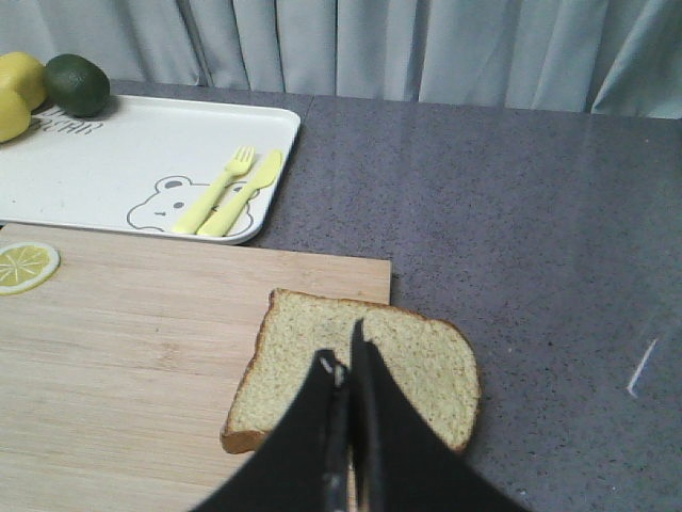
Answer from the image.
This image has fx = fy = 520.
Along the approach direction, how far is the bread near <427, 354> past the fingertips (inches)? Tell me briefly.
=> 7.6 in forward.
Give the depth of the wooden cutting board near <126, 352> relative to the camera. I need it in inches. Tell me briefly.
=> Roughly 13.8 in from the viewpoint.
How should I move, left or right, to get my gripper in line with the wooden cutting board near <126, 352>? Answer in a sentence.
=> The answer is left.
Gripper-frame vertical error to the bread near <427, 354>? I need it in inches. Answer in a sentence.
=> The gripper's vertical error to the bread near <427, 354>, expressed in its own frame, is 4.5 in down.
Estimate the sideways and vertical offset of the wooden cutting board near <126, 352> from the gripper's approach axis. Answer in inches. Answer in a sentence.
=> Shift 5.7 in to the left and 4.7 in down.
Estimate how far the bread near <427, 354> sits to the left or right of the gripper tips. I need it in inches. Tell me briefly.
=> Estimate: 2.1 in to the right.
